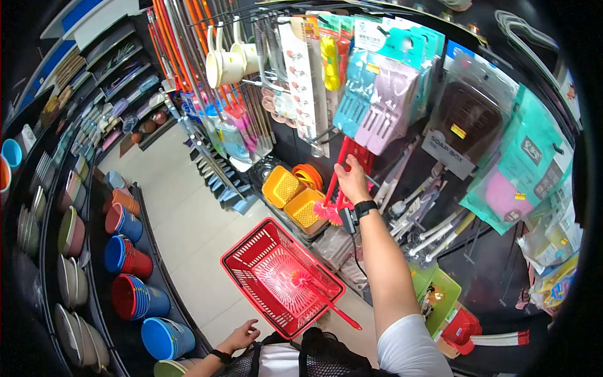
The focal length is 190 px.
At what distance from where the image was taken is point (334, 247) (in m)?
1.06

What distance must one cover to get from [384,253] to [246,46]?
830 mm

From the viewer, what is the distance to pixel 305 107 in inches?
19.33

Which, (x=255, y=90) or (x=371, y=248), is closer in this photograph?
(x=371, y=248)

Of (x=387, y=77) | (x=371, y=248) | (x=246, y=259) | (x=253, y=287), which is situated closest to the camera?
(x=387, y=77)

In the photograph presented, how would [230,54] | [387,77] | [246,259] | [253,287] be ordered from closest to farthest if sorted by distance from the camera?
[387,77] < [230,54] < [253,287] < [246,259]

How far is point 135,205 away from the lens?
1.67 meters

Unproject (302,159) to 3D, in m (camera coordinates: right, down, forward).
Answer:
(0.072, -0.157, 1.504)

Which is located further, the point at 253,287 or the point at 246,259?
the point at 246,259

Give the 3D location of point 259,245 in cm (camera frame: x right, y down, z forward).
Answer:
(-16.5, 32.2, 90.2)

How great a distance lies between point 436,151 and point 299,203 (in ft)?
3.30

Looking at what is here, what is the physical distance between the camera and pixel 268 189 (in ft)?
4.24

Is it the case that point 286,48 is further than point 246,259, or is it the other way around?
point 246,259

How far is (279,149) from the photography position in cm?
149.2

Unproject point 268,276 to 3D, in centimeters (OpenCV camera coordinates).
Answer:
(-13.1, 52.2, 94.8)

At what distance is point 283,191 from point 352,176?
86.4 centimetres

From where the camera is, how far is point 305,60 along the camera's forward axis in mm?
368

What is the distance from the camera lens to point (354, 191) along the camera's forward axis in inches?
18.02

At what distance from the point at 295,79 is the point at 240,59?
0.38 metres

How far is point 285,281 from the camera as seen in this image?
0.90 metres

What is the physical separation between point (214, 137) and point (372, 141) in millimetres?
1343

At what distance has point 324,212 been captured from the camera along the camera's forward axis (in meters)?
0.83

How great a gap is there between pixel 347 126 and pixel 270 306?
79.2 cm
